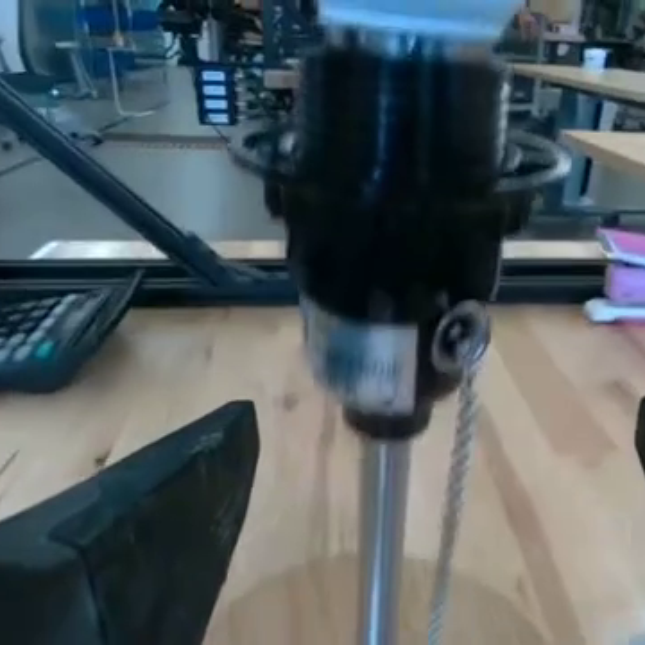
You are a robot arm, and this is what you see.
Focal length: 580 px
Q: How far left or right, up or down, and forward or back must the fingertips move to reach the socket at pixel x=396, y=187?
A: Head 1.1 centimetres to the left, 4.5 centimetres up and 1.2 centimetres back.
